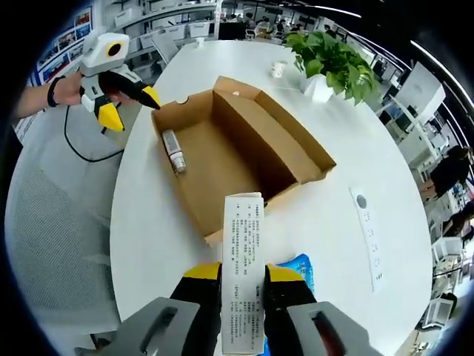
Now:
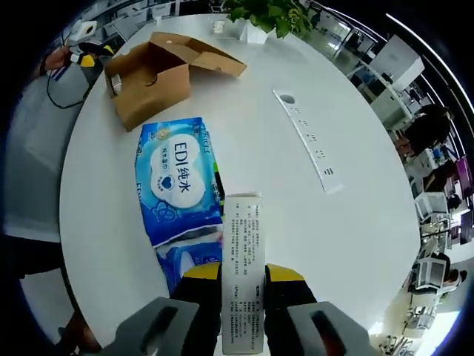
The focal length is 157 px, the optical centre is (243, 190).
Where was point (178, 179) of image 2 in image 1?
hidden
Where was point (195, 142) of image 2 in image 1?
hidden
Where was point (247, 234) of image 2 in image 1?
moved
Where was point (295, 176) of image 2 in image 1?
[358, 289]
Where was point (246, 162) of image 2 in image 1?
[330, 286]
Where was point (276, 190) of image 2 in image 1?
[344, 304]
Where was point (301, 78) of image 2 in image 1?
[367, 161]
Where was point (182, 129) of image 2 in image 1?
hidden
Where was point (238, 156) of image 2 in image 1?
[326, 282]
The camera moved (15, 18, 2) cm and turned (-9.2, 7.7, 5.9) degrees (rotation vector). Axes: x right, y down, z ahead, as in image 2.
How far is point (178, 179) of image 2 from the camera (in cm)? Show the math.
Match in image 1: hidden, so can't triangulate
Estimated depth ≈ 19.2 cm
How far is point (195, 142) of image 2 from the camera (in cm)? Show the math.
Match in image 1: hidden, so can't triangulate
Estimated depth ≈ 21.4 cm
